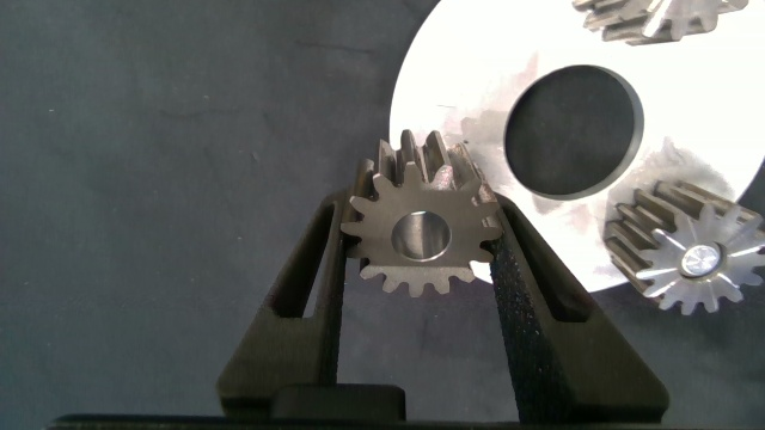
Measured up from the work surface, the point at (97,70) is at 0 millimetres.
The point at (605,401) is 107 millimetres above the work surface.
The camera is 157 millimetres above the work surface.
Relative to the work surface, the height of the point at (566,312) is 86 millimetres.
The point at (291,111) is 0 millimetres above the work surface.
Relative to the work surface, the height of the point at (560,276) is 78 millimetres.
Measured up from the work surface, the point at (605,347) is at 97 millimetres.
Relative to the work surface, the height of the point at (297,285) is 85 millimetres.
